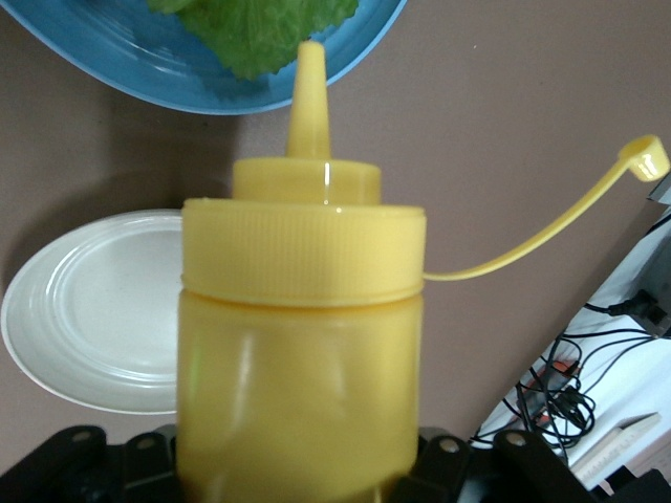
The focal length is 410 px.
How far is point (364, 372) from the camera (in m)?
0.082
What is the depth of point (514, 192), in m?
0.340
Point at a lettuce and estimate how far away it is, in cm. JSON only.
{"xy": [255, 36], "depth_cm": 18.2}
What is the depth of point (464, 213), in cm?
33.9
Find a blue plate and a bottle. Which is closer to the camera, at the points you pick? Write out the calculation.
Blue plate: pixel (141, 51), depth ≈ 19.3 cm
Bottle: pixel (301, 296), depth ≈ 7.6 cm
Compare the depths: 7.6 < 19.3
Closer: bottle
